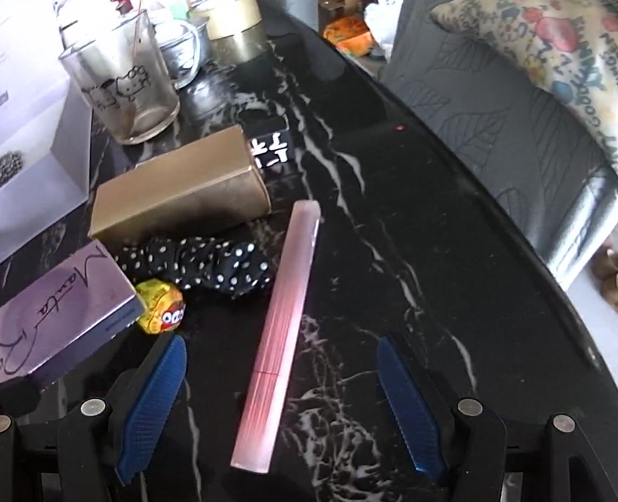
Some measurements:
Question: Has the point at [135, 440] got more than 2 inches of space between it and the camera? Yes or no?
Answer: yes

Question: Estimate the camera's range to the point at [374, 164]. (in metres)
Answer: About 0.207 metres.

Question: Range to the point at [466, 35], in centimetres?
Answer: The camera is 24.9 centimetres from the point at [466, 35].

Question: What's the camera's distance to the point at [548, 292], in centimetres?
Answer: 14.0 centimetres.

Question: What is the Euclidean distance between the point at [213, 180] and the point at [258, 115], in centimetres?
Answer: It's about 12.4 centimetres.

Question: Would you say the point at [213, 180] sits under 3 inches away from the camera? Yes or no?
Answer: no

